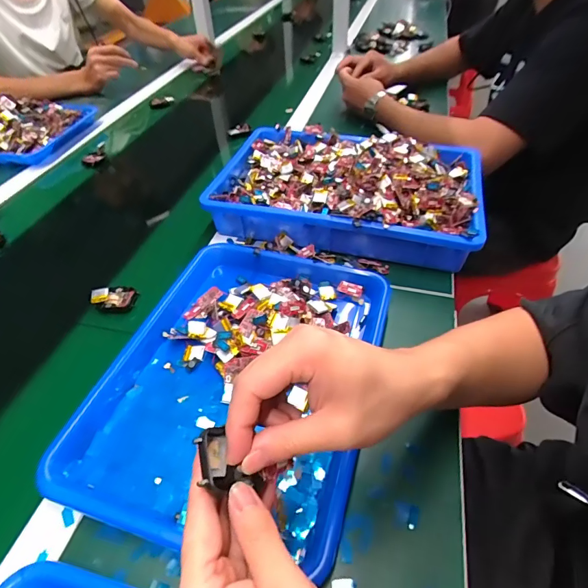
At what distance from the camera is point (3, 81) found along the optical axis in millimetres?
949

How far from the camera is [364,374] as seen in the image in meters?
0.221

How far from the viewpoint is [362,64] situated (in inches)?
33.40

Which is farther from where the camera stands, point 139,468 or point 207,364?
point 207,364

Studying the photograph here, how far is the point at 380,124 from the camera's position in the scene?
0.780 meters

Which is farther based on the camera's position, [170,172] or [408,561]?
[170,172]

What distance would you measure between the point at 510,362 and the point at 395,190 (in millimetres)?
266

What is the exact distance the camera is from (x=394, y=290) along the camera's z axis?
0.496 metres

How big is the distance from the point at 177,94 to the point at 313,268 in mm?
1002

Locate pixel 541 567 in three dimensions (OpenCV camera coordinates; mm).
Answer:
(230, 254, 366)

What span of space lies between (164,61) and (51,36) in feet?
0.982

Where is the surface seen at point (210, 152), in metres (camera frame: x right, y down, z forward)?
(-0.283, -0.481, 1.341)

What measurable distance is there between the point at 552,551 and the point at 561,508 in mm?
48

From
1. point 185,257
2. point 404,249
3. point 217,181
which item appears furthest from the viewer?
point 185,257

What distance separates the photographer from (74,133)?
2.613ft

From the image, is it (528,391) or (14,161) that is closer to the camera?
(528,391)

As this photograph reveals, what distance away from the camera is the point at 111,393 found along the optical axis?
15.48 inches

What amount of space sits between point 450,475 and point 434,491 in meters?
0.019

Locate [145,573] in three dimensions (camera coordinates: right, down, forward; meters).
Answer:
(-0.112, 0.211, 0.298)

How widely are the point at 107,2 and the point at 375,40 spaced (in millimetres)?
777

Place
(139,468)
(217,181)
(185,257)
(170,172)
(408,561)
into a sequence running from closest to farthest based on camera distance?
(408,561) → (139,468) → (217,181) → (170,172) → (185,257)

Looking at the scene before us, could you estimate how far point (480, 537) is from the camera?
0.406 metres

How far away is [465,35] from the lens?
90.6 cm
